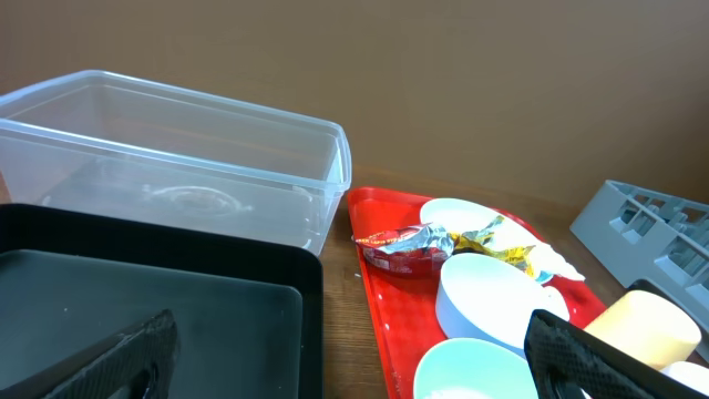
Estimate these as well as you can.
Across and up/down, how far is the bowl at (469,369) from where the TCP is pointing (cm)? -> 8.8 cm to the right / 16.5 cm down
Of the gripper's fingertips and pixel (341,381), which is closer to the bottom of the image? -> pixel (341,381)
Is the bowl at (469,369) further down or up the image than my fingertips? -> down
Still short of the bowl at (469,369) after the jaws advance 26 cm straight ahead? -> no
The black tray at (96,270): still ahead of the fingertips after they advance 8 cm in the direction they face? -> yes
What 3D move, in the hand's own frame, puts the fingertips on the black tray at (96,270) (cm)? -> 21.2 cm to the left / 10.9 cm down / 16.6 cm forward
